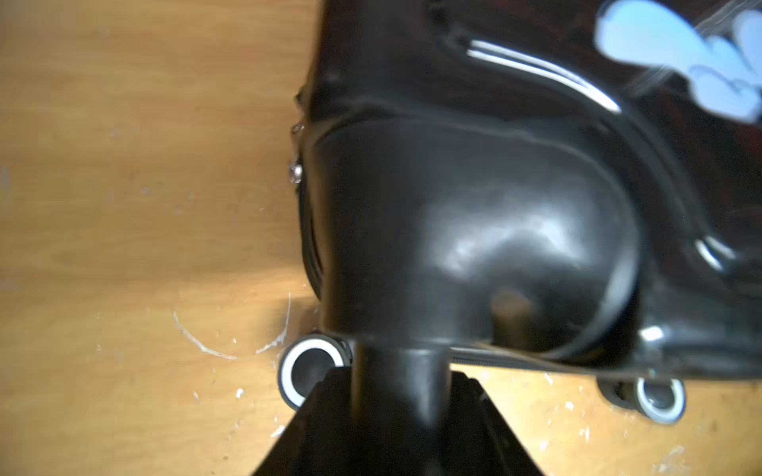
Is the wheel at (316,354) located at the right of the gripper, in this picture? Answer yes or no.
No.
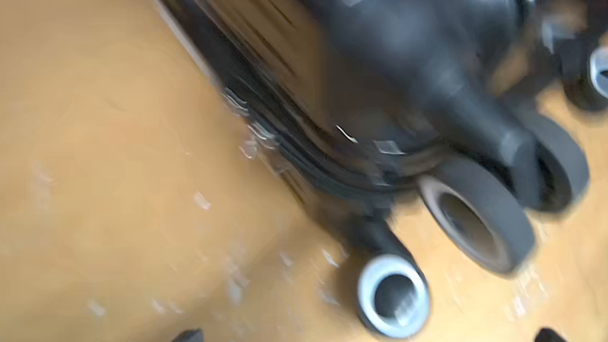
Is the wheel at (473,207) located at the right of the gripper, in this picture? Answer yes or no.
Yes.
